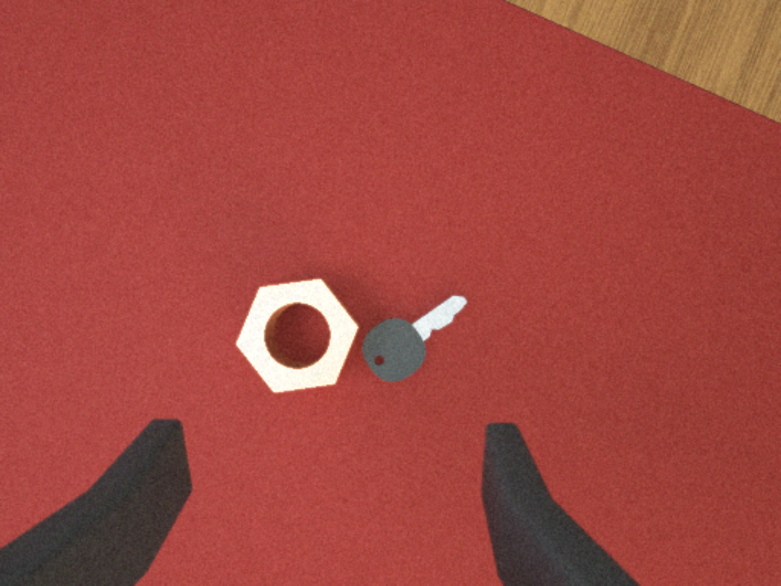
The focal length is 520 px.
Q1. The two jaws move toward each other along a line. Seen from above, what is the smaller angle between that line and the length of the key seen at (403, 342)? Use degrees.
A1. 35°

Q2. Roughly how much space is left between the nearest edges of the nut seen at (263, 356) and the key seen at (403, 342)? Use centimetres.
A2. 0.4 cm

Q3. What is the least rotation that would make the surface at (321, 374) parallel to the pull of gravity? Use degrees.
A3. 89°

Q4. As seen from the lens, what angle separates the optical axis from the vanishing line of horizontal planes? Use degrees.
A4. 88°

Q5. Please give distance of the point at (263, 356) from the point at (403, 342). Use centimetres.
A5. 5.5 cm

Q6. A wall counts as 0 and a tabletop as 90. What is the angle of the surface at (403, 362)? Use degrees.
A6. 90°

